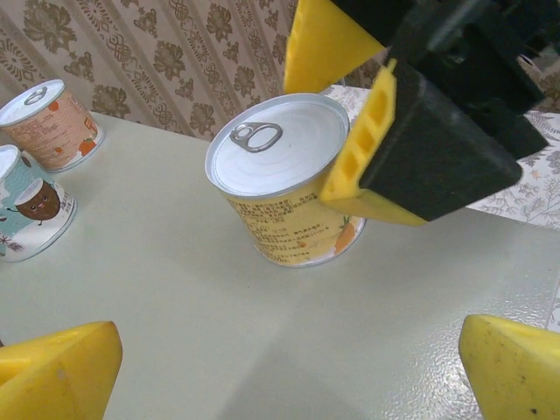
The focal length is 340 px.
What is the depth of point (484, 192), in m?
0.116
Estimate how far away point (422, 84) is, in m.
0.089
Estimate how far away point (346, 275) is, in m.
0.180
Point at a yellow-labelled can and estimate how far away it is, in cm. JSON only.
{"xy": [280, 157], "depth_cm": 16.2}
